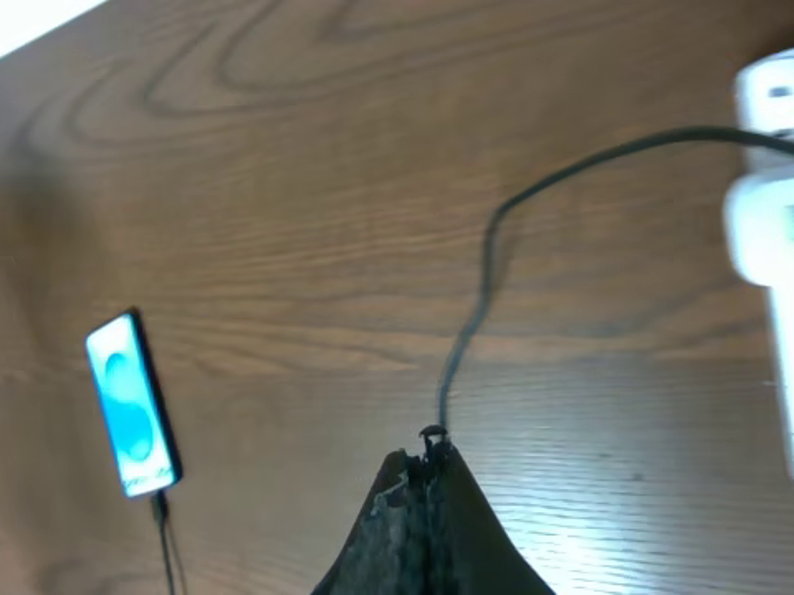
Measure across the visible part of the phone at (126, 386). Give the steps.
True span: about 15.6 cm
Opposite edges: (109, 322), (154, 489)
Span in the image = sqrt((154 - 109)^2 + (489 - 322)^2) = 173 px
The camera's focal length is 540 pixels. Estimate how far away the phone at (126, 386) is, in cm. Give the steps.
Distance from the camera = focal length * true span / span in the image = 540 * 15.6 / 173 = 48.7 cm
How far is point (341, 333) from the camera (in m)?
0.385
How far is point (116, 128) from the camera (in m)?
0.487
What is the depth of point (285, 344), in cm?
40.7
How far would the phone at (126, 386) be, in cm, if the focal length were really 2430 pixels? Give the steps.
Distance from the camera = focal length * true span / span in the image = 2430 * 15.6 / 173 = 219.1 cm
